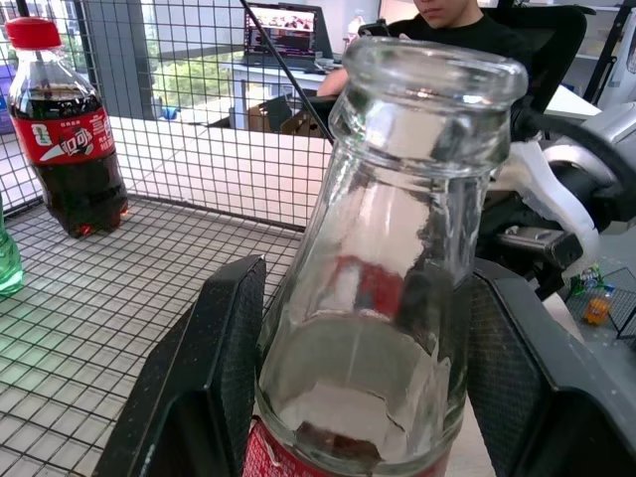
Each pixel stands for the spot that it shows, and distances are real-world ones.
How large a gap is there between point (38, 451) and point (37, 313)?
10.6 centimetres

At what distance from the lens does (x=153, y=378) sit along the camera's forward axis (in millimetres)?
61

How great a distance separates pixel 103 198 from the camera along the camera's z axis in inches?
12.67

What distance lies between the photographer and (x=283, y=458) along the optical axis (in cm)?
8.1

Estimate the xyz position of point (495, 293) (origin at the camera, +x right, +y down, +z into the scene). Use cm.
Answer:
(3.4, 1.1, 7.5)

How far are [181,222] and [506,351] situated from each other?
0.336 meters

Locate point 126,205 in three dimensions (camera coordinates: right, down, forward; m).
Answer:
(-0.172, -0.030, 0.352)

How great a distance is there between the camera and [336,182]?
0.078 m

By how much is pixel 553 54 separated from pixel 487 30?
16.9 centimetres

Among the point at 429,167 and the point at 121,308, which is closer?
the point at 429,167

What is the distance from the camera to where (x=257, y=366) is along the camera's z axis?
0.083m

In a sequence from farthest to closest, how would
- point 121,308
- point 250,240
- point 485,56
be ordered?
point 250,240 > point 121,308 > point 485,56

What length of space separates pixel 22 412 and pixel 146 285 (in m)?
0.106

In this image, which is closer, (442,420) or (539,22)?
(442,420)

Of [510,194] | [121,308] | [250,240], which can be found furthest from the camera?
[250,240]

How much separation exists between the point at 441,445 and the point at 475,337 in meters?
0.023

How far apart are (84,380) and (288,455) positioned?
0.179 meters

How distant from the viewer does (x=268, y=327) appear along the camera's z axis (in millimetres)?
82

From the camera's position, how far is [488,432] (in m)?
0.075

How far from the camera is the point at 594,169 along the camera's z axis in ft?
0.641

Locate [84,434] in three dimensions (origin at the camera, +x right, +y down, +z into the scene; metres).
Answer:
(-0.109, 0.092, 0.182)

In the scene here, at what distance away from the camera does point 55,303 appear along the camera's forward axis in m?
0.260

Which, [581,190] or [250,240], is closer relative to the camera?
[581,190]
